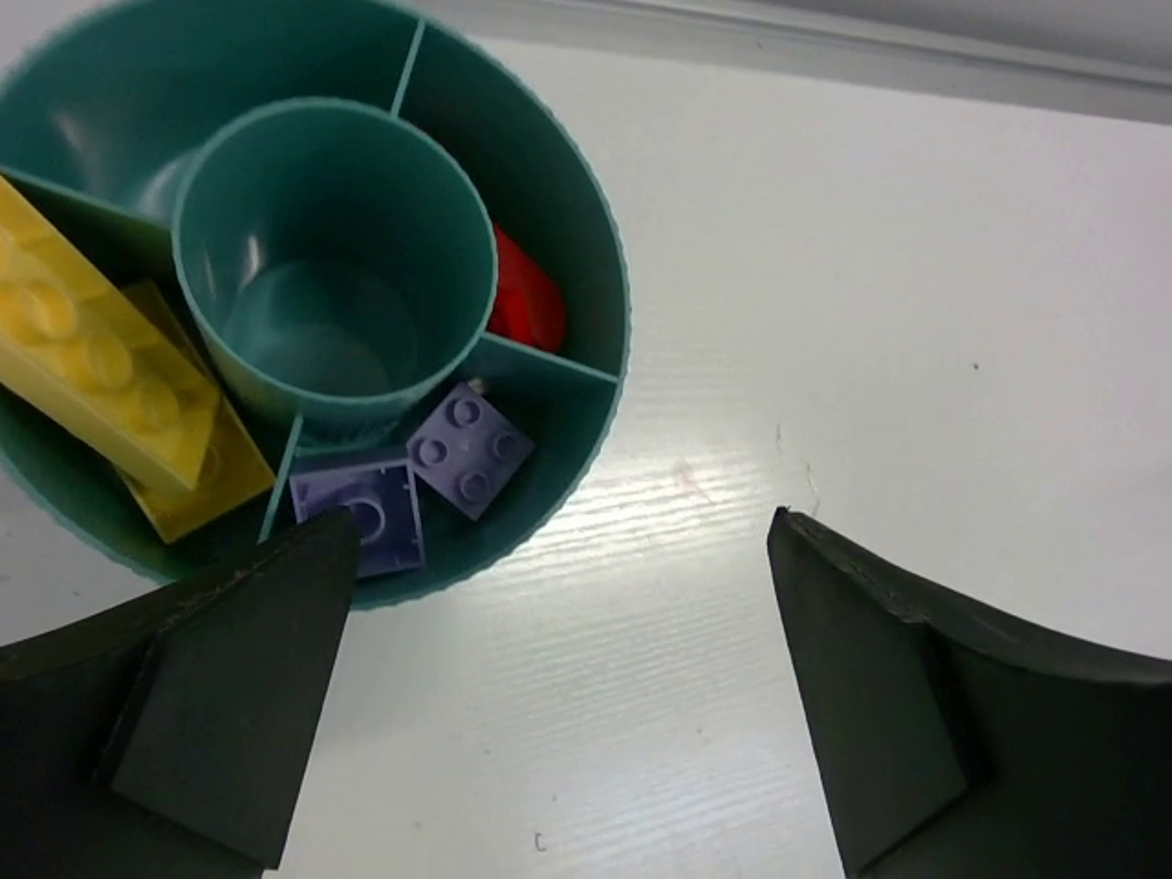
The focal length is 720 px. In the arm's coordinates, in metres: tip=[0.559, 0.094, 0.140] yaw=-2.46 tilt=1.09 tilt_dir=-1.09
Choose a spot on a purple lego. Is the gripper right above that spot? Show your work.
Purple lego: at (466, 449)
Going straight down, the gripper lands at: (518, 536)
Gap right in the picture ≈ -0.005 m
Gap up in the picture ≈ 0.029 m
Picture right, in the arm's axes = (cos(yaw), sin(yaw)) = (cos(-2.46), sin(-2.46)) = (-0.777, -0.630)
Picture up, in the arm's axes = (-sin(yaw), cos(yaw)) = (0.630, -0.777)
Move = gap right × picture right + gap up × picture up = -0.005 × (-0.777, -0.630) + 0.029 × (0.630, -0.777) = (0.022, -0.019) m
Goal = tip + move = (0.559, 0.094) + (0.022, -0.019) = (0.581, 0.075) m
Distance to move = √(0.022² + (-0.019)²) = 0.029 m
Lined up (within 0.02 m)? 0.029 ≥ 0.02, so no
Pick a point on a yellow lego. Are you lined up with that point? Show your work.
Yellow lego: at (83, 356)
Going straight down, the gripper lands at: (518, 536)
Gap right in the picture ≈ -0.096 m
Gap up in the picture ≈ 0.037 m
Picture right, in the arm's axes = (cos(yaw), sin(yaw)) = (cos(-2.46), sin(-2.46)) = (-0.777, -0.630)
Picture up, in the arm's axes = (-sin(yaw), cos(yaw)) = (0.630, -0.777)
Move = gap right × picture right + gap up × picture up = -0.096 × (-0.777, -0.630) + 0.037 × (0.630, -0.777) = (0.098, 0.032) m
Goal = tip + move = (0.559, 0.094) + (0.098, 0.032) = (0.657, 0.126) m
Distance to move = √(0.098² + 0.032²) = 0.103 m
Lined up (within 0.02 m)? 0.103 ≥ 0.02, so no
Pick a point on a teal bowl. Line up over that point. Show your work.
Teal bowl: at (112, 110)
Going straight down, the gripper lands at: (518, 536)
Gap right in the picture ≈ -0.100 m
Gap up in the picture ≈ 0.103 m
Picture right, in the arm's axes = (cos(yaw), sin(yaw)) = (cos(-2.46), sin(-2.46)) = (-0.777, -0.630)
Picture up, in the arm's axes = (-sin(yaw), cos(yaw)) = (0.630, -0.777)
Move = gap right × picture right + gap up × picture up = -0.100 × (-0.777, -0.630) + 0.103 × (0.630, -0.777) = (0.143, -0.017) m
Goal = tip + move = (0.559, 0.094) + (0.143, -0.017) = (0.702, 0.077) m
Distance to move = √(0.143² + (-0.017)²) = 0.144 m
Lined up before moving (within 0.02 m)? 0.144 ≥ 0.02, so no
